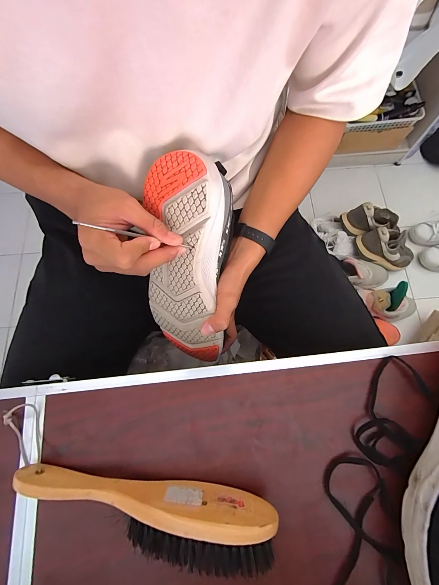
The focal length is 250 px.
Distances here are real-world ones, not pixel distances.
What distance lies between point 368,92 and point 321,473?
0.417 meters

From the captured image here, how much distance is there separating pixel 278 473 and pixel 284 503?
0.025 meters

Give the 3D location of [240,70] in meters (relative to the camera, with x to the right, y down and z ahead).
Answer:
(0.019, -0.195, 0.219)

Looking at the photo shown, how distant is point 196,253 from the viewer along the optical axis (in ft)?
0.935

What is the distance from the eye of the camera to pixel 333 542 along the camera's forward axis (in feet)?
0.776

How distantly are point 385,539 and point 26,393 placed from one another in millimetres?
383

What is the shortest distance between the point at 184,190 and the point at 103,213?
8.5 cm

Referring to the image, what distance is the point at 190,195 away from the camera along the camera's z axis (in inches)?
10.43

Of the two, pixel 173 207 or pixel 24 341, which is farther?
pixel 24 341

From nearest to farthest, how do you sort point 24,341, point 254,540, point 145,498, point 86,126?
point 254,540, point 145,498, point 86,126, point 24,341

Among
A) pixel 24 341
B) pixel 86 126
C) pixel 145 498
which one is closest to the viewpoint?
pixel 145 498

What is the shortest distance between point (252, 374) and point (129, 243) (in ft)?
0.611

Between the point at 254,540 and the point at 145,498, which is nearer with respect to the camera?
the point at 254,540

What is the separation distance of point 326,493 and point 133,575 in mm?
201

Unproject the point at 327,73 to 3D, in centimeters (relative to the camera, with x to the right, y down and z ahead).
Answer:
(11.4, -23.1, 26.2)

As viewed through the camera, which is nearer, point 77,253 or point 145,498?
point 145,498

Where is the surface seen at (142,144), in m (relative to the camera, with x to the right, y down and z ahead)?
(-0.087, -0.168, 0.282)

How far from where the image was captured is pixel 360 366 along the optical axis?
0.894 ft

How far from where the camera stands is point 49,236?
35.9 cm

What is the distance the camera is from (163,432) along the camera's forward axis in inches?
10.22

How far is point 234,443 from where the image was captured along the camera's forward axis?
26.1 centimetres

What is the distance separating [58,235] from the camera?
0.355m

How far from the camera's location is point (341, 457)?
257mm
